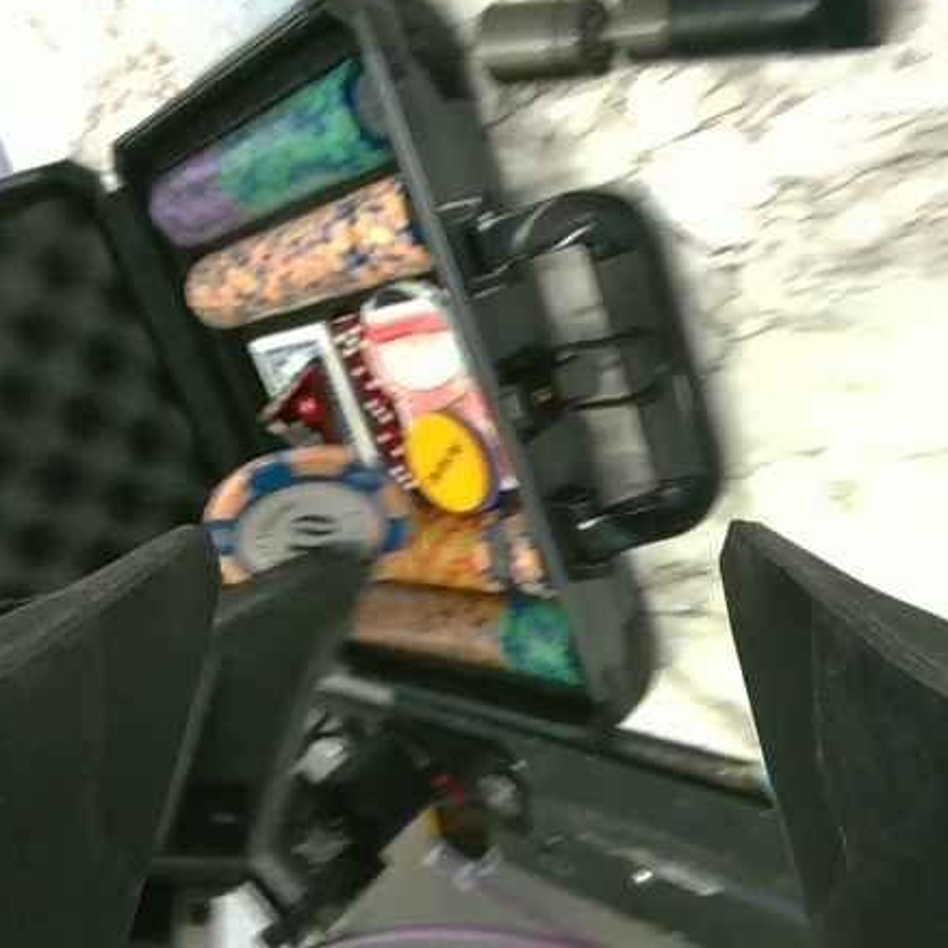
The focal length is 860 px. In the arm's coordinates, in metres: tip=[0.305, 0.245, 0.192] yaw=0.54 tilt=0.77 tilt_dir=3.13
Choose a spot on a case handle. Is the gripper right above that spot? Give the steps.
Case handle: pixel (601, 222)
Spot straight below the gripper: (842, 282)
Gap right in the image ≈ -0.077 m
Gap up in the image ≈ 0.011 m
Image right, in the arm's axes = (cos(yaw), sin(yaw)) = (cos(0.54), sin(0.54)) = (0.858, 0.514)
Image up, in the arm's axes = (-sin(yaw), cos(yaw)) = (-0.514, 0.858)
Move = gap right * image right + gap up * image up = -0.077 * (0.858, 0.514) + 0.011 * (-0.514, 0.858) = (-0.072, -0.030) m
Goal = tip + move = (0.305, 0.245) + (-0.072, -0.030) = (0.233, 0.215) m
Length of the move = sqrt((-0.072)^2 + (-0.030)^2) = 0.078 m
Lined up (within 0.02 m)? 0.078 >= 0.02, so no
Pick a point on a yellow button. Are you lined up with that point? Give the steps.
Yellow button: pixel (447, 458)
Spot straight below the gripper: (842, 282)
Gap right in the image ≈ -0.147 m
Gap up in the image ≈ -0.103 m
Image right, in the arm's axes = (cos(yaw), sin(yaw)) = (cos(0.54), sin(0.54)) = (0.858, 0.514)
Image up, in the arm's axes = (-sin(yaw), cos(yaw)) = (-0.514, 0.858)
Move = gap right * image right + gap up * image up = -0.147 * (0.858, 0.514) + (-0.103) * (-0.514, 0.858) = (-0.073, -0.164) m
Goal = tip + move = (0.305, 0.245) + (-0.073, -0.164) = (0.232, 0.081) m
Length of the move = sqrt((-0.073)^2 + (-0.164)^2) = 0.180 m
Lined up (within 0.02 m)? 0.180 >= 0.02, so no
